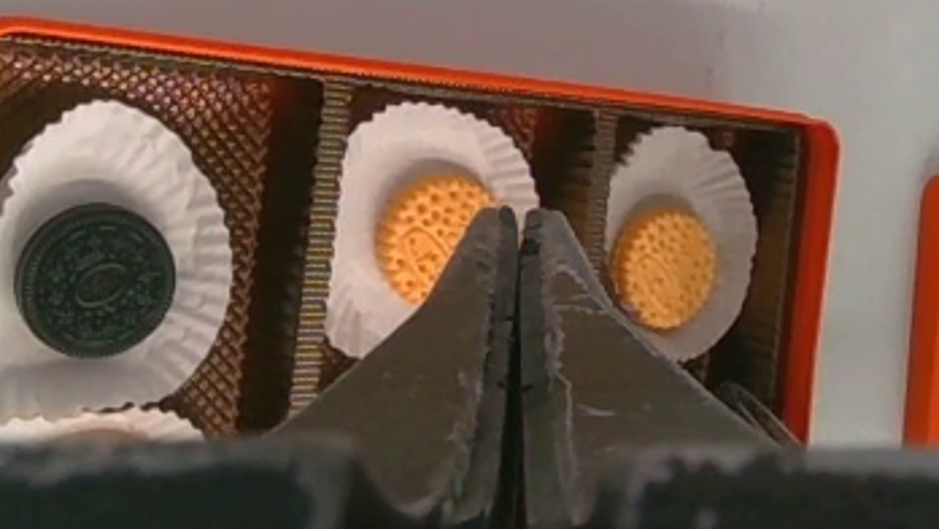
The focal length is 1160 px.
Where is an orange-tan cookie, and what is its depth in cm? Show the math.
Location: (665, 249)
Endpoints: (665, 209), (665, 330)
Span in pixels = 330 − 209 = 121 px
True span ≈ 5.0 cm
Depth = focal length × true span / span in pixels = 1160 × 5.0 / 121 = 47.9 cm
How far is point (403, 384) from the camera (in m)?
0.09
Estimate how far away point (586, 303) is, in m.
0.11
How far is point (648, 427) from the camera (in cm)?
8.0
